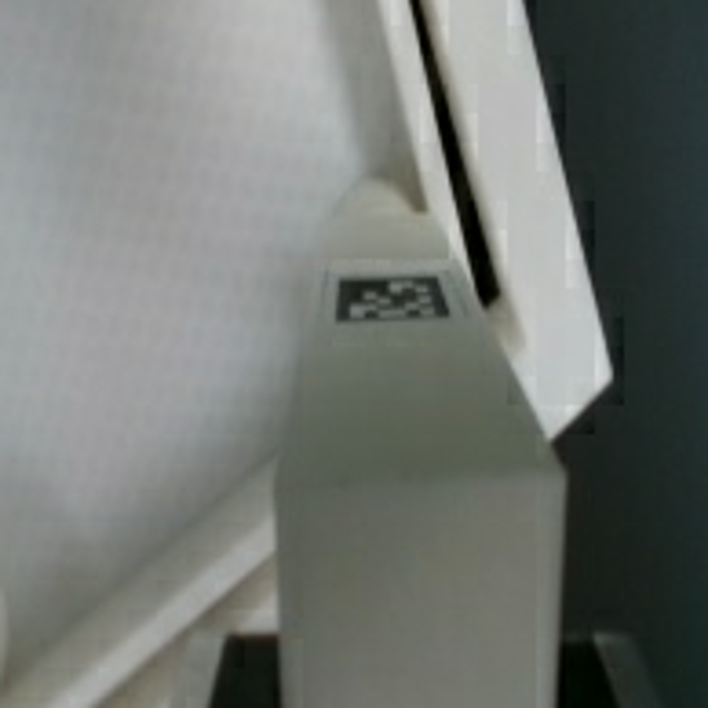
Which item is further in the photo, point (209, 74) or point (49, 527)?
point (49, 527)

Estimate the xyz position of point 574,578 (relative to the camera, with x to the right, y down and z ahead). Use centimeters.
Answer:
(8.4, 4.8, 21.8)

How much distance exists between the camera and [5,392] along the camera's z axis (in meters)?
0.191

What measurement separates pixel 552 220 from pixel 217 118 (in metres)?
0.101

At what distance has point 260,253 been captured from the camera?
187 mm

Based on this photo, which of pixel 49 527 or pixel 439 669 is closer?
pixel 439 669

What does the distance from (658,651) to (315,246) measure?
164 millimetres

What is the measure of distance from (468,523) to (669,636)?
204 mm

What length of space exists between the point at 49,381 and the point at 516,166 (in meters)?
0.152

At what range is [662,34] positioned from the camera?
18.2 cm

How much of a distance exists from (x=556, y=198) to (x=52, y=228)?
0.152 meters

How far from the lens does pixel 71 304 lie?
18.7 cm

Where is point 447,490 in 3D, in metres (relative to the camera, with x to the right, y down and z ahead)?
(0.010, 0.009, 0.064)

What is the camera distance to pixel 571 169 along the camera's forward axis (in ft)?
0.618

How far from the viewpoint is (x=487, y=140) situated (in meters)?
0.157

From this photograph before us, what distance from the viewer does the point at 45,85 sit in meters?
0.174

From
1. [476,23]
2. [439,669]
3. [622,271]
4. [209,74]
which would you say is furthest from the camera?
[622,271]

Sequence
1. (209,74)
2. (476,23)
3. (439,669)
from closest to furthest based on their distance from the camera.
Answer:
(439,669) < (476,23) < (209,74)

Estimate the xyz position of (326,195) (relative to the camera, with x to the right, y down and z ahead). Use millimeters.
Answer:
(-9, -29, 185)

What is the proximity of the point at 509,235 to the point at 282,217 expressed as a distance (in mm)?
71

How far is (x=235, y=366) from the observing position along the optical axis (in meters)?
0.193

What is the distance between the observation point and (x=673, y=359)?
0.204m

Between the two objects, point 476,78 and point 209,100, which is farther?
point 209,100
